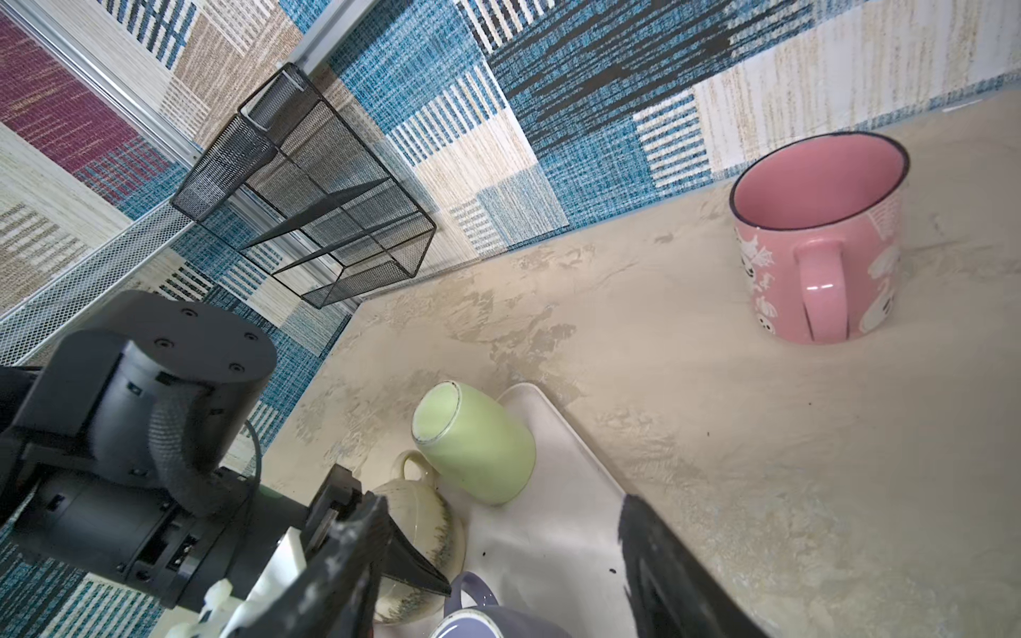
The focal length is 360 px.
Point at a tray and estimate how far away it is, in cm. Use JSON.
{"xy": [544, 550], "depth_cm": 29.5}
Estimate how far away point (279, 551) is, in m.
0.175
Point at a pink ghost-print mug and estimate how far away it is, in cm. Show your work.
Position in the image: (817, 198)
Edges: (819, 135), (819, 343)
Size in the image = 343 - 135 = 208 px
Actual size ≈ 13.7 cm
Depth = focal length × actual size / size in the image = 360 × 13.7 / 208 = 23.7 cm
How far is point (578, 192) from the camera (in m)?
0.554
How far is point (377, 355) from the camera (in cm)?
68.2
